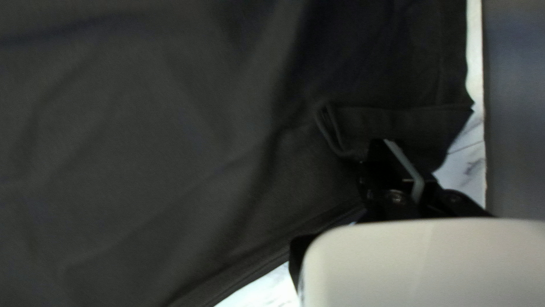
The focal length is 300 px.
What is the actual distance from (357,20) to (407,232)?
0.186m

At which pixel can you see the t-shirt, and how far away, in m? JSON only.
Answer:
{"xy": [170, 153], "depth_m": 0.202}

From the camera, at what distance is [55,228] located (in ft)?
0.634

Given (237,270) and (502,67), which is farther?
(502,67)

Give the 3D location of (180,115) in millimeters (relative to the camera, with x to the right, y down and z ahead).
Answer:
(-56, -26, 199)

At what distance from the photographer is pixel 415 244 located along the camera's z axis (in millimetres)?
74

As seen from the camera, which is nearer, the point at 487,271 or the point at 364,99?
the point at 487,271

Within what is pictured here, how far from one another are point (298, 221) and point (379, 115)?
106 mm

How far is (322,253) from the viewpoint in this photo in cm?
7.4

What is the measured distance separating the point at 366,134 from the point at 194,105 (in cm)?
13.4

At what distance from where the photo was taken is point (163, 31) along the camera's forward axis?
0.607 ft

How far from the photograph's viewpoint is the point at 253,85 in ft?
0.675

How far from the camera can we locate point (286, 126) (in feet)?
0.714

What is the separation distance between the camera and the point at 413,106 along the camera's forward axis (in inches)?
9.65

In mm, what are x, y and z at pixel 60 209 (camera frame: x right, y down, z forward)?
(-130, 35, 192)

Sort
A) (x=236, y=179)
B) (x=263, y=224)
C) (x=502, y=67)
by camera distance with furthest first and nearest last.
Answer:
(x=502, y=67)
(x=263, y=224)
(x=236, y=179)

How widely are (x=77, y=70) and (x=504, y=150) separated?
14.15 inches

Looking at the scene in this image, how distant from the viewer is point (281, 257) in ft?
0.811
